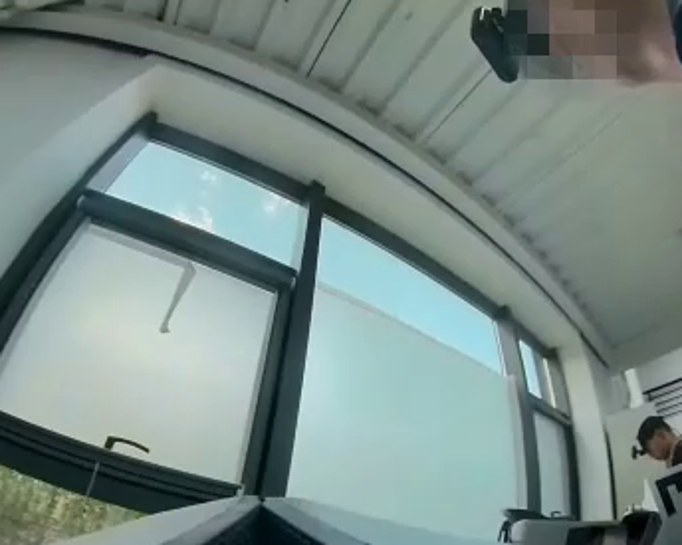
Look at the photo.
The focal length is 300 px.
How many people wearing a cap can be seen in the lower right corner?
There is one.
What is the distance between the camera and the spot at (92, 109) (centimetres)?
73.0 cm
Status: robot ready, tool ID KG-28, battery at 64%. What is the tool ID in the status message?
The tool ID is KG-28.
Estimate the depth separation of the spot at (189, 308) relative to the point at (139, 349). Use centimetres.
17.6 cm
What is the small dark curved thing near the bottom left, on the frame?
It looks like a window handle.
What's the camera's distance to the spot at (203, 462) (centimetres)?
63.9 cm
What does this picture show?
It is a tilted, wide-angle indoor view of large dark-framed windows with frosted panes under a white ribbed ceiling, with a person in a dark cap at the lower right.
In this picture, how far from the camera is the spot at (240, 157) (centimetres)?
147.8 cm
